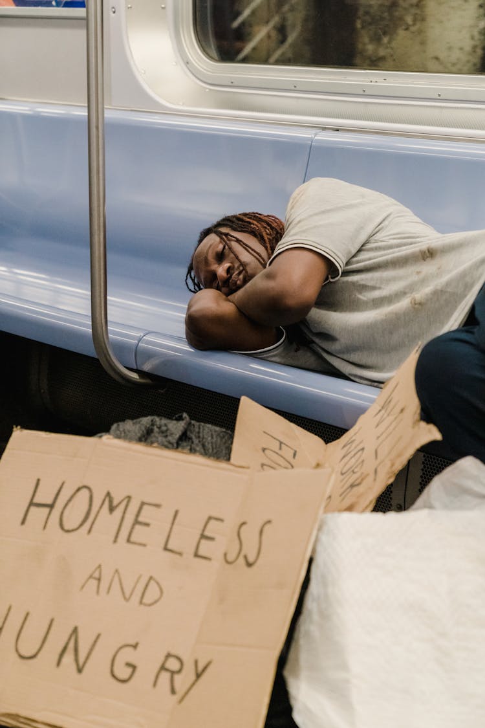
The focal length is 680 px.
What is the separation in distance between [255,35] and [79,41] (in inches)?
29.4

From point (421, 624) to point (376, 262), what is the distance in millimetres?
959

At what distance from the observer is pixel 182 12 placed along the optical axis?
247cm

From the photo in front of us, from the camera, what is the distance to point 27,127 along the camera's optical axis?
2.74 meters

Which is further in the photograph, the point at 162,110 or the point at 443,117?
the point at 162,110

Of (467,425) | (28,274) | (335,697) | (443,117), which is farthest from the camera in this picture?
(28,274)

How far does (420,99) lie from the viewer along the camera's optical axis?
209 centimetres

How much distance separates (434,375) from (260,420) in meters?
0.29

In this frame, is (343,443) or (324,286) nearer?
(343,443)

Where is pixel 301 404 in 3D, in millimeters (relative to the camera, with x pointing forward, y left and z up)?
(1413, -124, -85)

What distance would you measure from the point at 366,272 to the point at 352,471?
28.9 inches

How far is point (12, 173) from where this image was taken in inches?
112

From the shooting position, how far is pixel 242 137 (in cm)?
226

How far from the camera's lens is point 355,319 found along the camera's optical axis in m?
1.56

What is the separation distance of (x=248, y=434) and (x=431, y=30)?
1.57 m

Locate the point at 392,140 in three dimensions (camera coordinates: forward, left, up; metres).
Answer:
(2.05, -0.46, 0.68)

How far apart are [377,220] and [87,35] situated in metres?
0.79

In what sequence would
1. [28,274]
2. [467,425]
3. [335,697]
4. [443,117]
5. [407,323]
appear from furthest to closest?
[28,274] > [443,117] > [407,323] > [467,425] > [335,697]

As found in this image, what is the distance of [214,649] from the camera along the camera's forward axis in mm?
763

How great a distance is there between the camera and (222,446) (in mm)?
1234

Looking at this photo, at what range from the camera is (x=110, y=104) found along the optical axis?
8.62ft

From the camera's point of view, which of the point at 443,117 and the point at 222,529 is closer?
the point at 222,529

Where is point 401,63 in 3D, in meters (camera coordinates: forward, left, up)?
(2.12, -0.50, 0.94)
